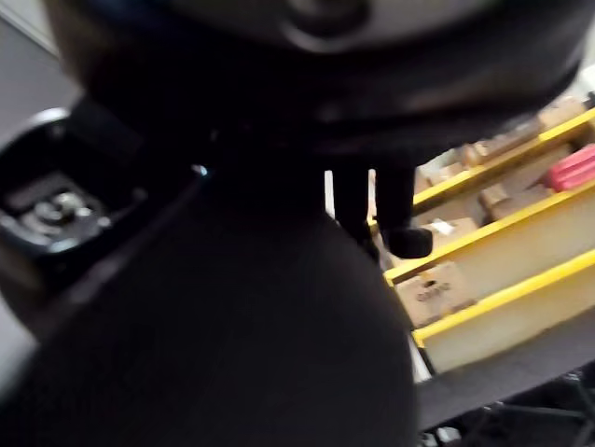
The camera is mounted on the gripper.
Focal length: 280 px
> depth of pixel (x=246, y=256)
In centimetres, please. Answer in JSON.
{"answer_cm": 5.1}
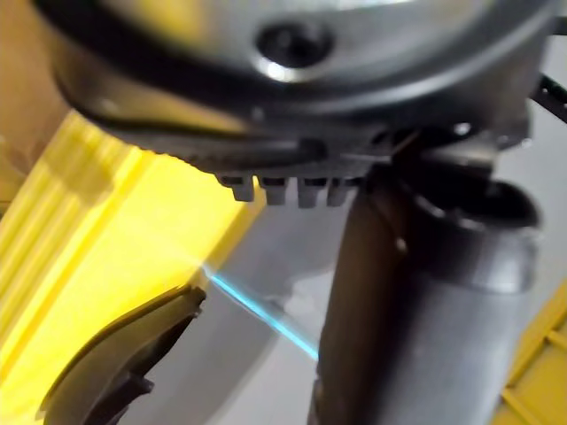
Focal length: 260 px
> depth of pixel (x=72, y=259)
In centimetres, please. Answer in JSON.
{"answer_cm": 15.3}
